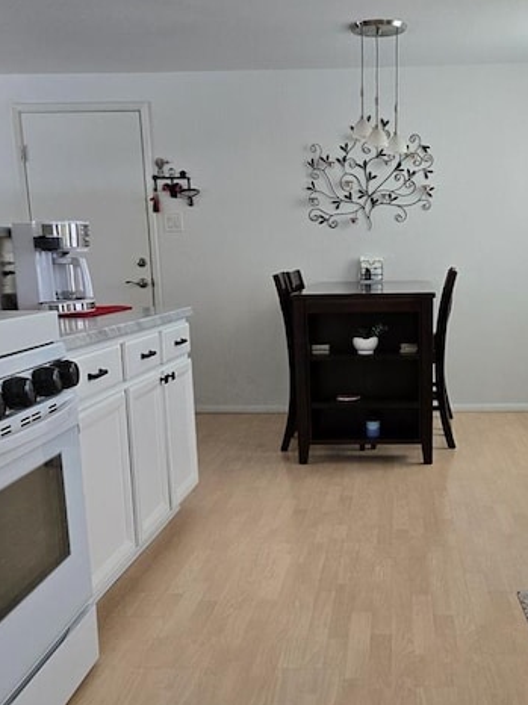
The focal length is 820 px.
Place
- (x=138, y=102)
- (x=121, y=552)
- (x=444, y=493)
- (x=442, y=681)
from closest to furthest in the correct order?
(x=442, y=681)
(x=121, y=552)
(x=444, y=493)
(x=138, y=102)

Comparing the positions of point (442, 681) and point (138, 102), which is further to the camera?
point (138, 102)

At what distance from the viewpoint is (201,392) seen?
5.87 meters

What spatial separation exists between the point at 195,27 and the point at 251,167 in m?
1.26

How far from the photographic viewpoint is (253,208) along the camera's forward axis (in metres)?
5.68

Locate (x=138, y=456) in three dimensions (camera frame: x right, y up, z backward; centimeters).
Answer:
(-43, -36, -285)

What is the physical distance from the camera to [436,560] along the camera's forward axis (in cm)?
291

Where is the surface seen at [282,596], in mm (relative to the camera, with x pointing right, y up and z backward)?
(59, -809, -2649)

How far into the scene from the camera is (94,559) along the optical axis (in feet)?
7.86

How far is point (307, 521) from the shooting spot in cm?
342

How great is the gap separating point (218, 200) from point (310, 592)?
3.57 meters

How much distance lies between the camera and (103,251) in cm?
587

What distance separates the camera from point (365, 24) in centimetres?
443

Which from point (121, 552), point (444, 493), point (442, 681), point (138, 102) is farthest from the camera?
point (138, 102)

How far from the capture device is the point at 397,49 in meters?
4.98

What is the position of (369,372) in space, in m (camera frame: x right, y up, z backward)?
(0.60, -0.12, -4.60)

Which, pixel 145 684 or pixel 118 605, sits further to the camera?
pixel 118 605

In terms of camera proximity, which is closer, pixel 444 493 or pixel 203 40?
pixel 444 493

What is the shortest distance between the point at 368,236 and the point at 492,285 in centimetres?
90

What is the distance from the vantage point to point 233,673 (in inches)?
84.9

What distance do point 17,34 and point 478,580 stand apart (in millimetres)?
3781

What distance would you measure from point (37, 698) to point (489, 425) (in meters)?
3.85

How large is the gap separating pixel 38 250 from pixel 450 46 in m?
3.02
